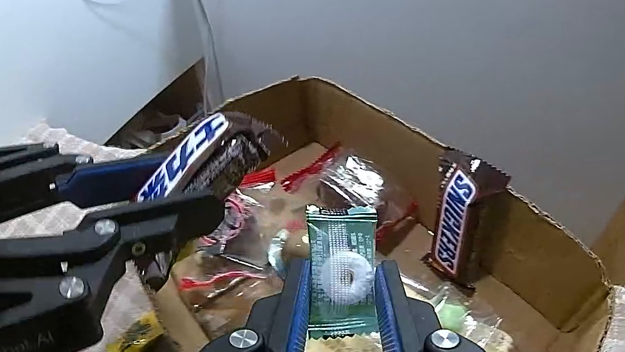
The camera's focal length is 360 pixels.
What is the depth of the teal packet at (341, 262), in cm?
12.9
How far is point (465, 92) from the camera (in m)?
0.582
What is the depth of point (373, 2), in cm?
53.9
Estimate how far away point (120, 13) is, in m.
0.502
